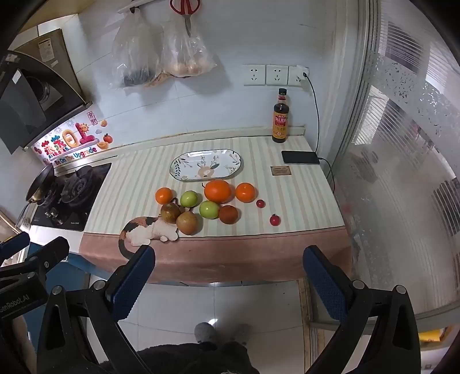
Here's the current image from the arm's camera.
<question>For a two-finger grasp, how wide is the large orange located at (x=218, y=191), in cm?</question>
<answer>roughly 8.4 centimeters</answer>
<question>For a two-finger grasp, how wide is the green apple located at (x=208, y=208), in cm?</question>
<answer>roughly 5.7 centimeters</answer>
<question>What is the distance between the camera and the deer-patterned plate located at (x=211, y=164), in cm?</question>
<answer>Roughly 68.0 centimeters from the viewpoint.</answer>
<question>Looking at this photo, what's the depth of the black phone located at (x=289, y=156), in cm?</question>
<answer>I'd estimate 67.3 centimeters.</answer>
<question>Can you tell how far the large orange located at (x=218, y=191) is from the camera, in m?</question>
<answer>It's 0.534 meters away.</answer>
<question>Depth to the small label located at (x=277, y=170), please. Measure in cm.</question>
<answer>It's 64.2 centimeters away.</answer>
